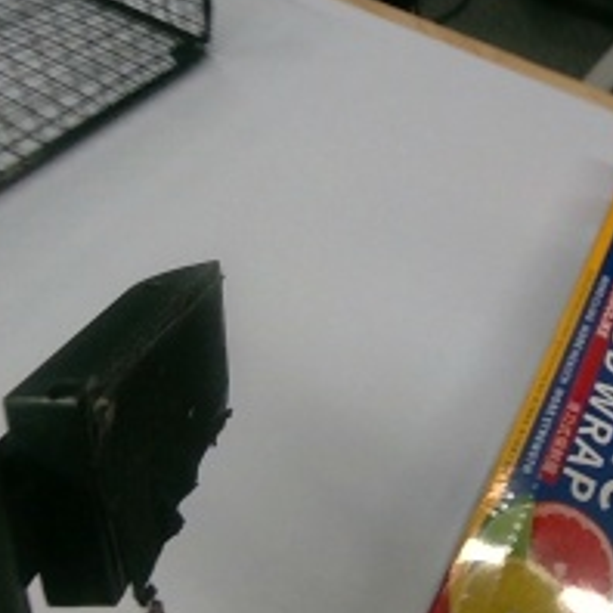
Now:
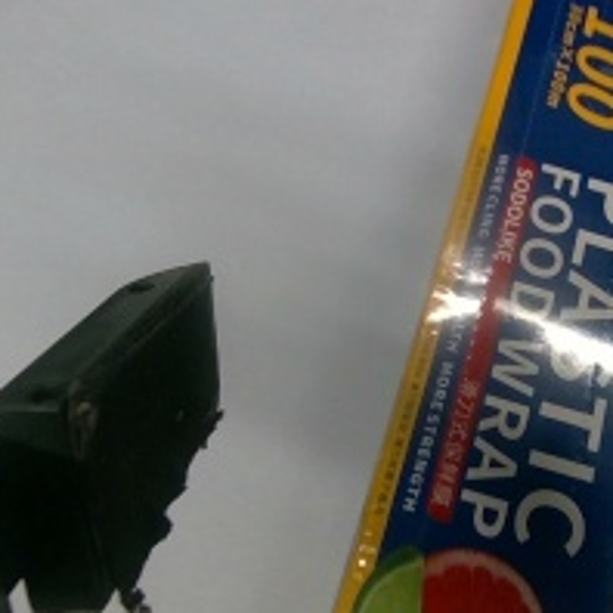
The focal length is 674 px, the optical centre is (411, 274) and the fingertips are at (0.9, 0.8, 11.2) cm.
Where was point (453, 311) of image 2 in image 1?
[565, 359]
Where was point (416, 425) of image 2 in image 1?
[535, 422]
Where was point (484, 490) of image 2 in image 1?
[579, 470]
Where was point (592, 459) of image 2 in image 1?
out of view
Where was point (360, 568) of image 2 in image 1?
[489, 498]
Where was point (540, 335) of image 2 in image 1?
out of view
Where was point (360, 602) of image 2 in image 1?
[488, 520]
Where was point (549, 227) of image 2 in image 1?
out of view
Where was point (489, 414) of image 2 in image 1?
[586, 425]
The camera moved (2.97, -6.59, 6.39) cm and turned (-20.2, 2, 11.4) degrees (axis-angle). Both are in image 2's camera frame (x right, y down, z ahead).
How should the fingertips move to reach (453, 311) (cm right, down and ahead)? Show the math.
In image 1: (565, 359)
Lens distortion: small
Corrected for the turn = (565, 359) rotated by (20.2, -2, -11.4) degrees = (534, 89)
Disparity in y = 89 - 311 = -222 px
Pixels from centre = 89 - 274 = -185 px
Depth = (focal length * move down - pixels from centre * move ahead) / disparity = (674 * (-6.59) - (-185) * 6.39) / (-222) = (-4441.66 - (-1182.15)) / (-222) = -3259.51 / (-222) = 14.7 cm
Right of the camera = (x - centre x) * depth / focal length = (453 - 411) * 14.7 / 674 = 0.9 cm
Down from the camera = (y - centre y) * depth / focal length = (311 - 274) * 14.7 / 674 = 0.8 cm
Offset = (right, down, depth) - fingertips = (0.9, 0.8, 14.7) - (0.9, 0.8, 11.2) = (0.0, 0.0, 3.5) cm
Between the fingers? no
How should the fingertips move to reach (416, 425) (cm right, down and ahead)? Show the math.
In image 1: (535, 422)
Lens distortion: small
Corrected for the turn = (535, 422) rotated by (20.2, -2, -11.4) degrees = (513, 158)
Disparity in y = 158 - 425 = -267 px
Pixels from centre = 158 - 274 = -116 px
Depth = (focal length * move down - pixels from centre * move ahead) / disparity = (674 * (-6.59) - (-116) * 6.39) / (-267) = (-4441.66 - (-741.24)) / (-267) = -3700.42 / (-267) = 13.9 cm
Right of the camera = (x - centre x) * depth / focal length = (416 - 411) * 13.9 / 674 = 0.1 cm
Down from the camera = (y - centre y) * depth / focal length = (425 - 274) * 13.9 / 674 = 3.1 cm
Offset = (right, down, depth) - fingertips = (0.1, 3.1, 13.9) - (0.9, 0.8, 11.2) = (-0.8, 2.3, 2.7) cm
Between the fingers? no
